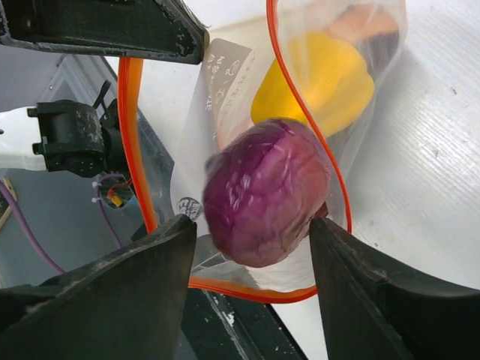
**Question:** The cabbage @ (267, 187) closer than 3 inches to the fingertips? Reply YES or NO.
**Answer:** YES

